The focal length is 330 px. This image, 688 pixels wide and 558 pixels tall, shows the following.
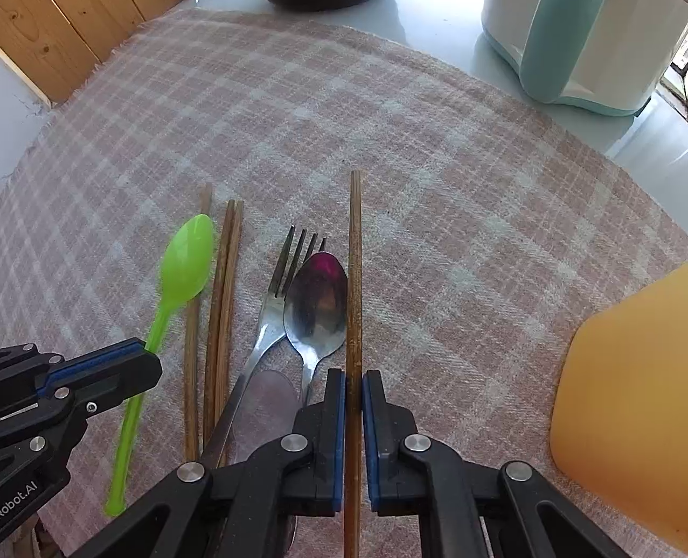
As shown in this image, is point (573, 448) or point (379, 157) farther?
point (379, 157)

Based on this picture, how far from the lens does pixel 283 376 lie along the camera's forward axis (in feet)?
0.526

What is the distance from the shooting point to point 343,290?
0.521 ft

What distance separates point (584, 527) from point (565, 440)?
95 mm

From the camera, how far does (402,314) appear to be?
0.533 ft

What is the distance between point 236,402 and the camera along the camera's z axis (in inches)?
6.15

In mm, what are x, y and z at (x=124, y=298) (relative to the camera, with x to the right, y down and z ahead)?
(-146, 12, 186)

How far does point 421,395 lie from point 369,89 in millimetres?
201

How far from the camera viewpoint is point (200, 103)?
0.228 m

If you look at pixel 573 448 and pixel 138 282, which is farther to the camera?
pixel 138 282

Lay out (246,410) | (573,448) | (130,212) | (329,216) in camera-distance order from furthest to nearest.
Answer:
(130,212) > (329,216) > (246,410) > (573,448)

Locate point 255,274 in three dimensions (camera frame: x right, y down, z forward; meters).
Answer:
(-0.049, -0.003, 0.178)

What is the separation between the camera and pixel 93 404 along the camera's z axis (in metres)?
0.094

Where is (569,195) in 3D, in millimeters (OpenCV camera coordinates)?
(142, -55, 169)

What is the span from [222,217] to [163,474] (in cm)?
16.3

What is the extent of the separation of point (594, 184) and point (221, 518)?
0.257 metres

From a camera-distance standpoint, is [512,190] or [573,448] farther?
[512,190]

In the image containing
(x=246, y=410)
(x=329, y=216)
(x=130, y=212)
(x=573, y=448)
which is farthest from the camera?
(x=130, y=212)

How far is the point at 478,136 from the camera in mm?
187

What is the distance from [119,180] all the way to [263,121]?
0.130 metres

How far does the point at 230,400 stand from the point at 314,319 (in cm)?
6.2

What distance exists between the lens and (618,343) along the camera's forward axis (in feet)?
0.320

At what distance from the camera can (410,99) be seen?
0.202m
